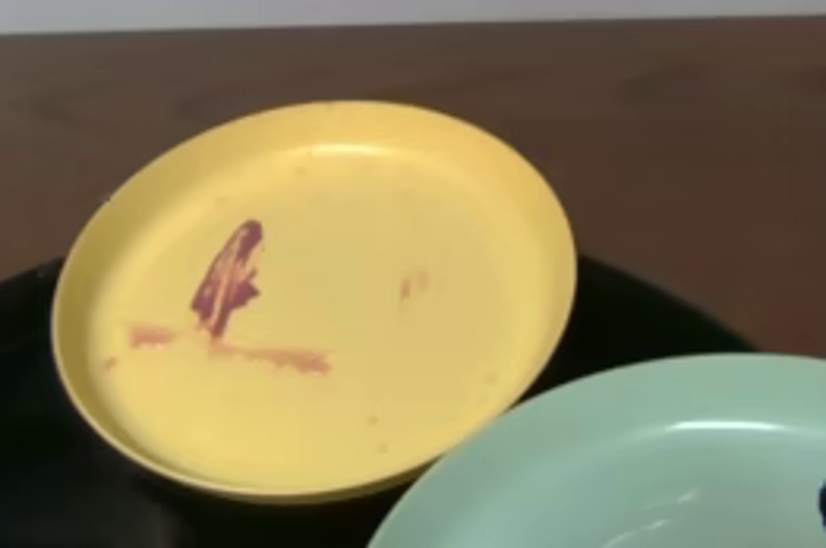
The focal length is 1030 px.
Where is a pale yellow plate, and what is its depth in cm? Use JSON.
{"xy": [357, 209], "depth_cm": 40.1}
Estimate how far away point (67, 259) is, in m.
0.388
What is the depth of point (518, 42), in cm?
58.2
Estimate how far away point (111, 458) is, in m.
0.336
